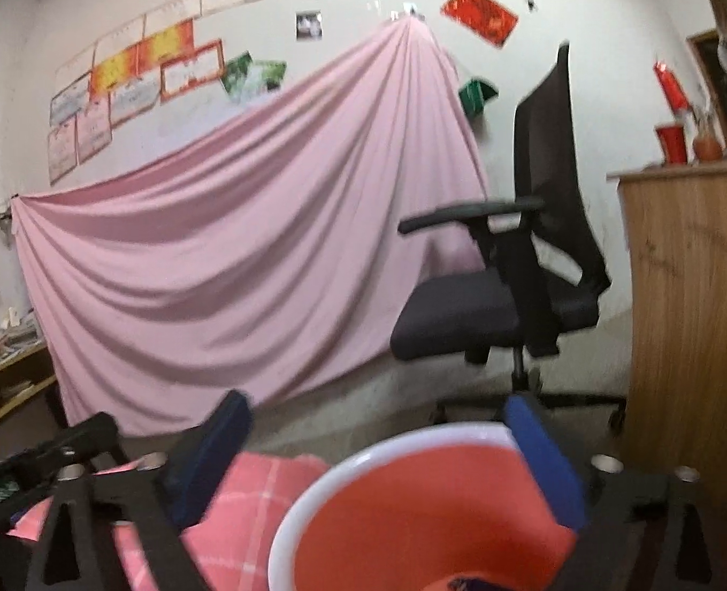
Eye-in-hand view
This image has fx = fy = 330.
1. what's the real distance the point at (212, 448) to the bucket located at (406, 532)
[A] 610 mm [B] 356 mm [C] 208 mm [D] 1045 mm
[B] 356 mm
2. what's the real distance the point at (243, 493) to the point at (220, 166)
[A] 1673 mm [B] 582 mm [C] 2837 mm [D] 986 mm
[D] 986 mm
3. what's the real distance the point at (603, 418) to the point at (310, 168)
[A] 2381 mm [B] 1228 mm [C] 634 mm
[B] 1228 mm
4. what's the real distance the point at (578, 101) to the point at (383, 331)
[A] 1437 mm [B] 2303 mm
[A] 1437 mm
